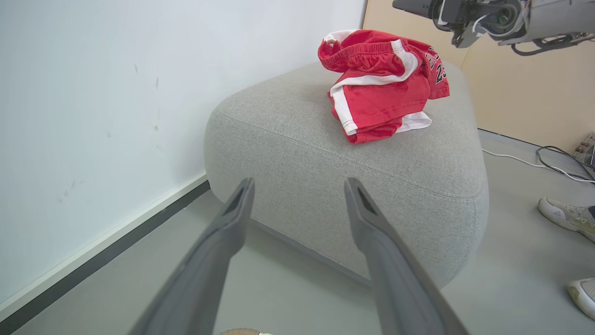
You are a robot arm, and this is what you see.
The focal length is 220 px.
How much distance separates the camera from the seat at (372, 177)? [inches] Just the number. 13.6
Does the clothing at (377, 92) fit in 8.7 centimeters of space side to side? no
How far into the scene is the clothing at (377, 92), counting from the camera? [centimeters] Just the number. 35.0
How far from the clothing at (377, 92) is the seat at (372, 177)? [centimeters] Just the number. 13.4
